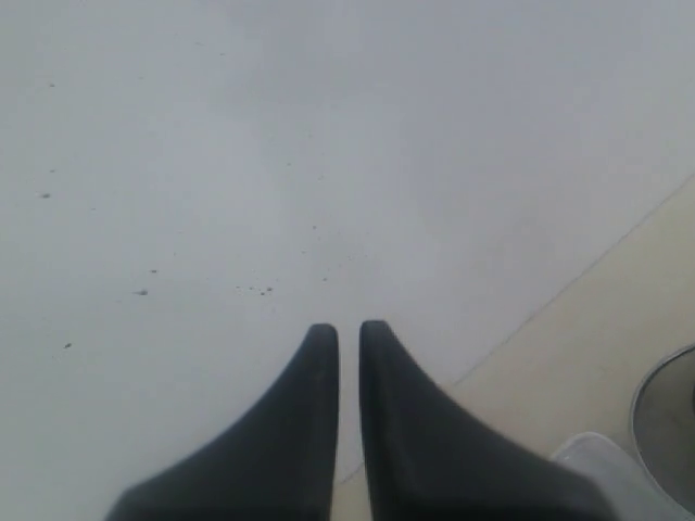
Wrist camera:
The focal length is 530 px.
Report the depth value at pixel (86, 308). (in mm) 551
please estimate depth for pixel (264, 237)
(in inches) 23.7
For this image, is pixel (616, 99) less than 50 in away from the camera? Yes
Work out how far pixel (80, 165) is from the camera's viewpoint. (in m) 0.515
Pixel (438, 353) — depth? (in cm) 74.4
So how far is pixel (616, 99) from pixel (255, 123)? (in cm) 49.8
